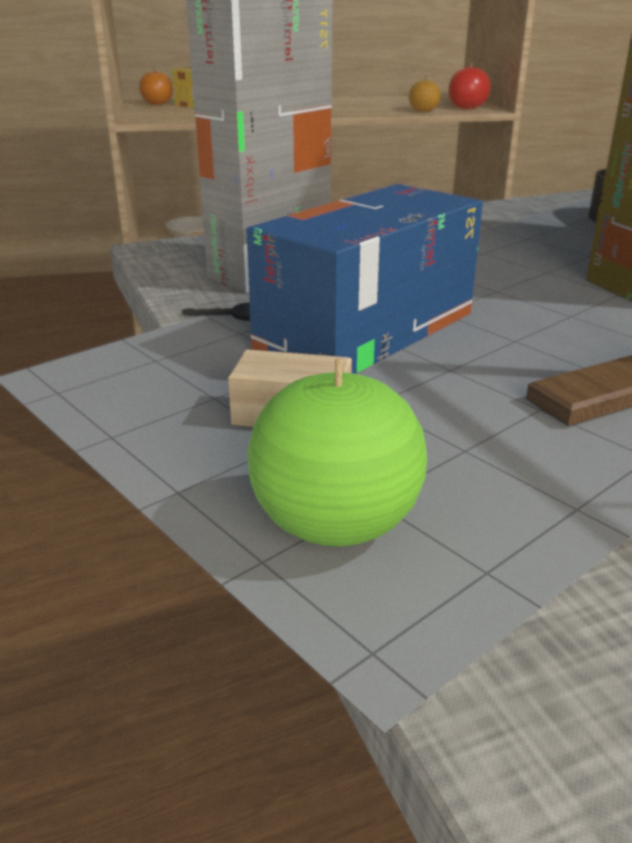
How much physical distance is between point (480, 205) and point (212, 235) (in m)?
0.18

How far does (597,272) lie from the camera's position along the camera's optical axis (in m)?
0.52

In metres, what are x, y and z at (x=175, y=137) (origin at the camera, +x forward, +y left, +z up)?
(3.042, 0.560, 1.134)

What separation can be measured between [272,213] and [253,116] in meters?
0.06

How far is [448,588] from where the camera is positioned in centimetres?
26.5

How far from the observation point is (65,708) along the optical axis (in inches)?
52.11

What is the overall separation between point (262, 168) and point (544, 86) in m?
3.13

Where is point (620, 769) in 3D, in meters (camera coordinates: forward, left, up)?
(0.205, -0.082, -0.093)

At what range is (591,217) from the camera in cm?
66.1

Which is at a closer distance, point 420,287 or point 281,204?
point 420,287

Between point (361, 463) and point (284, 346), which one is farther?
point (284, 346)

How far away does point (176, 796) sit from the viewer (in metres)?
1.18

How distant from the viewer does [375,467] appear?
0.823 ft

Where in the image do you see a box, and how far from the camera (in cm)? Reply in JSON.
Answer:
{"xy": [363, 273], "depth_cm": 38.1}

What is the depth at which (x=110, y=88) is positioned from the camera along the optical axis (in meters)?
1.36

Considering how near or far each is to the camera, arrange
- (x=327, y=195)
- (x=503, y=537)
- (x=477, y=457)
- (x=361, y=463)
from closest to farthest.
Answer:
(x=361, y=463)
(x=503, y=537)
(x=477, y=457)
(x=327, y=195)

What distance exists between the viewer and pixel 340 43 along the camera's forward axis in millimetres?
2971

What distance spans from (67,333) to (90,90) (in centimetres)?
97.2
